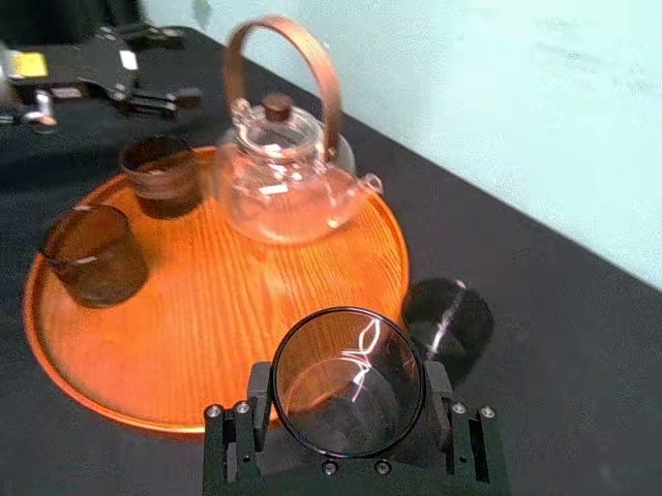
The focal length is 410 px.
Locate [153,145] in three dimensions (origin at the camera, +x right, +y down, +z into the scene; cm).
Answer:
(-18.4, -11.2, 41.5)

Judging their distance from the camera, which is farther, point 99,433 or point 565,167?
point 565,167

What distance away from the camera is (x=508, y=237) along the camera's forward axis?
41.7 cm

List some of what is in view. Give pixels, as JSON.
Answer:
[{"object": "dark smoked glass", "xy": [347, 377]}]

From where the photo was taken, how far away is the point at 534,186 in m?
0.436

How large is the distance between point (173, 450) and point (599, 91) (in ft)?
1.447

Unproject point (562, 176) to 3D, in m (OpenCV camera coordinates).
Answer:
(0.231, -0.079, 0.409)

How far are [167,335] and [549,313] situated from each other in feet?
1.061

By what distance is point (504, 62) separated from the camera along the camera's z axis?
39.6 centimetres

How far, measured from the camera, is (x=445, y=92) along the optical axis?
45.9cm

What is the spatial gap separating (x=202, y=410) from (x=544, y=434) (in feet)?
0.788

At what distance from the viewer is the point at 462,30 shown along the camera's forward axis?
41.0 centimetres

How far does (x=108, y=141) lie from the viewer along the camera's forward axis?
51.4 cm

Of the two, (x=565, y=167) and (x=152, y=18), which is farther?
(x=152, y=18)

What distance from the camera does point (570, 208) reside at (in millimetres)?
419

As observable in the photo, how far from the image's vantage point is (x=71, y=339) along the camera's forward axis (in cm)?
31.6

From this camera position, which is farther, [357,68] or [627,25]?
[357,68]

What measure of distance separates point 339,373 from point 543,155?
0.335 meters
